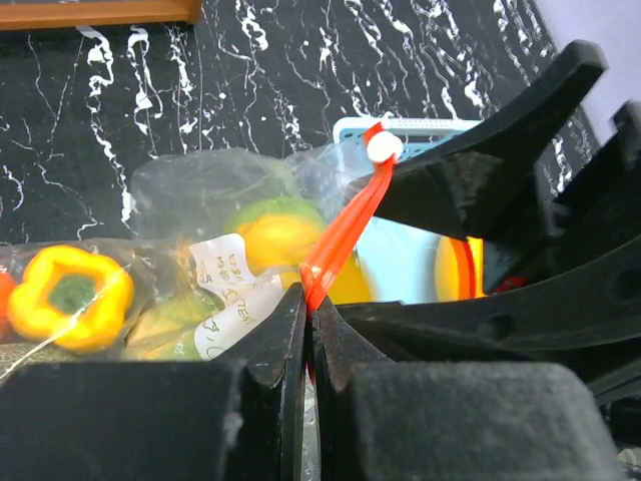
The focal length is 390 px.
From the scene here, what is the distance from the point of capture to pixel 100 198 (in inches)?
13.70

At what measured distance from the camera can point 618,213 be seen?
0.386ft

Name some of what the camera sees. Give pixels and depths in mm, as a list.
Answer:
- zipper strip [346,235]: 141 mm
- yellow pepper [76,291]: 260 mm

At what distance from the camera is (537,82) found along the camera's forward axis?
0.16m

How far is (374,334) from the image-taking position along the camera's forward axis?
0.448ft

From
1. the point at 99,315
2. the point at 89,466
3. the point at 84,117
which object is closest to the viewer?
the point at 89,466

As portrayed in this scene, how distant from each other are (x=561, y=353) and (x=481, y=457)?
0.10 meters

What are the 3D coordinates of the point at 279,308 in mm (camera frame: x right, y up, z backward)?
(-10, -19, -116)

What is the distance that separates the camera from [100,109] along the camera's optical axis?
1.204 feet

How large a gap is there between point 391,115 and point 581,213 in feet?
1.22

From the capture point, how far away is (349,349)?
3.35 inches

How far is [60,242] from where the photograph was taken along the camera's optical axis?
0.33m

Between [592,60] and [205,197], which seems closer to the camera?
[592,60]

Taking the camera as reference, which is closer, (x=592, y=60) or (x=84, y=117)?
(x=592, y=60)

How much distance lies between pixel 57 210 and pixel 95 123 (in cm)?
9.0

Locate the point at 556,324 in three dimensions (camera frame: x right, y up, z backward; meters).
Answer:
(0.060, -0.020, -0.096)

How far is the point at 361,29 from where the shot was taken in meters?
0.51

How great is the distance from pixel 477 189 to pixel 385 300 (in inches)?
9.87
